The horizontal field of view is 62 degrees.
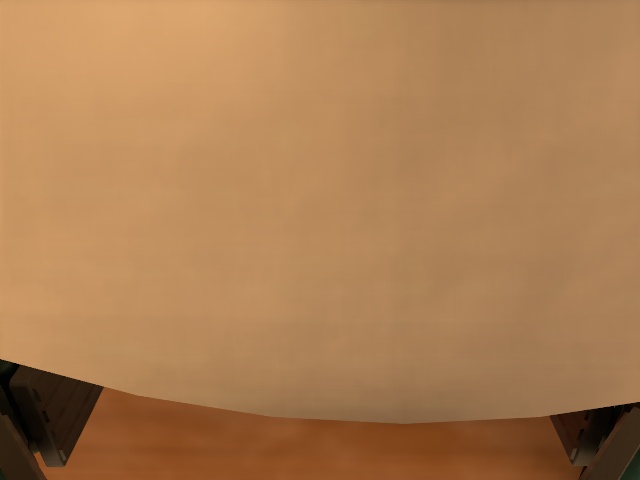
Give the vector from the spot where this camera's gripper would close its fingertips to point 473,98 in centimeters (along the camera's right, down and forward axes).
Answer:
(0.8, -1.8, -10.9)

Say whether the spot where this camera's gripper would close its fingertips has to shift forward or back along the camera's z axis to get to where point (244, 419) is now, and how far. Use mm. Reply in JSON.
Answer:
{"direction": "forward", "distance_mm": 70}

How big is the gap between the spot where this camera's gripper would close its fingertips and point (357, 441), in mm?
104

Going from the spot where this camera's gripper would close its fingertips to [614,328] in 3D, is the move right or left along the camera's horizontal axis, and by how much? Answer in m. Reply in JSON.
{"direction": "right", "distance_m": 0.022}

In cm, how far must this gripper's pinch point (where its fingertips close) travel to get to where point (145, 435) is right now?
12.2

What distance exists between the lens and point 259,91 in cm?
2.7

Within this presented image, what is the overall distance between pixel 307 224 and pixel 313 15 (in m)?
0.012

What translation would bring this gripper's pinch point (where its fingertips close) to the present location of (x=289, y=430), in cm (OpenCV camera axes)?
(-1.1, 6.3, 7.3)

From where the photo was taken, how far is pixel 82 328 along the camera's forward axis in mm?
41

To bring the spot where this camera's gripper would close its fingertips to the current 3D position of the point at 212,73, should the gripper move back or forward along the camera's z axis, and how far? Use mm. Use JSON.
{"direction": "back", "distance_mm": 110}

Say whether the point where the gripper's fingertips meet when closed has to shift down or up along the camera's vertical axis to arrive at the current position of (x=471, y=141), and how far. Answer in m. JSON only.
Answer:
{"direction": "up", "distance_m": 0.016}

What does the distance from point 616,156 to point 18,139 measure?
0.033 m

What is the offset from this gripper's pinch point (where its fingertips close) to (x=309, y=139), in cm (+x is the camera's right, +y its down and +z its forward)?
(0.0, -1.6, -10.8)

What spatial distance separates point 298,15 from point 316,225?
0.012m

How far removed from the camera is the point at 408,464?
21.9cm

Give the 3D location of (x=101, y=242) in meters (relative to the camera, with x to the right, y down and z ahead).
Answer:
(-0.014, 0.000, 0.034)

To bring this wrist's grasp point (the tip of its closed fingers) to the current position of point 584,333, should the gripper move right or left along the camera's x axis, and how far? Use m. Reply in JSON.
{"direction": "right", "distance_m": 0.020}

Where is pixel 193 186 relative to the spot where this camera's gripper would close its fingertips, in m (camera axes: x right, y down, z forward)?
(-0.007, -0.014, -0.105)

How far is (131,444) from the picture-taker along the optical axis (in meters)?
0.215

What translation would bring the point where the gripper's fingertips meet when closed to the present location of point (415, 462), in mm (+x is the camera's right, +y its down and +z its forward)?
(39, 80, 83)
